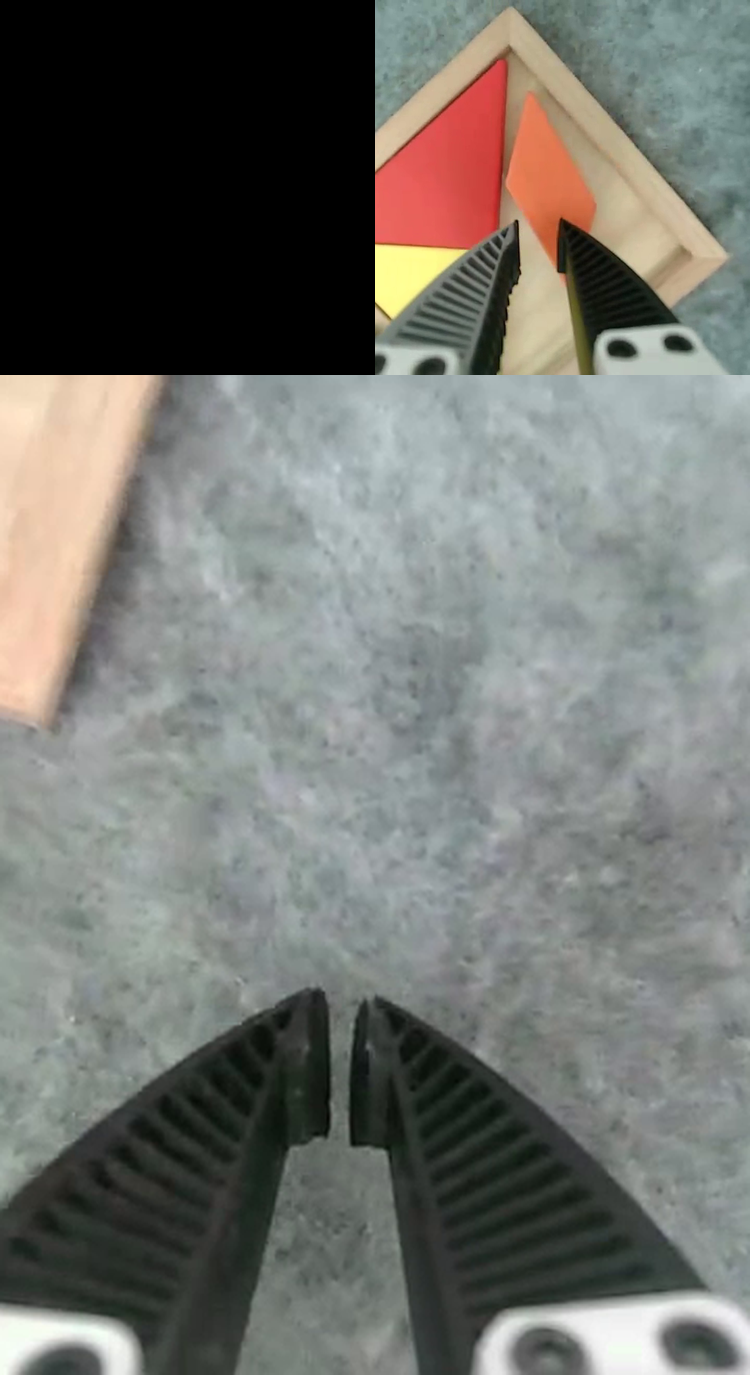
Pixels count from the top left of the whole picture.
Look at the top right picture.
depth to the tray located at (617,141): 12.2 centimetres.
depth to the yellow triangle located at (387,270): 12.4 centimetres.
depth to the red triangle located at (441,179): 11.9 centimetres.
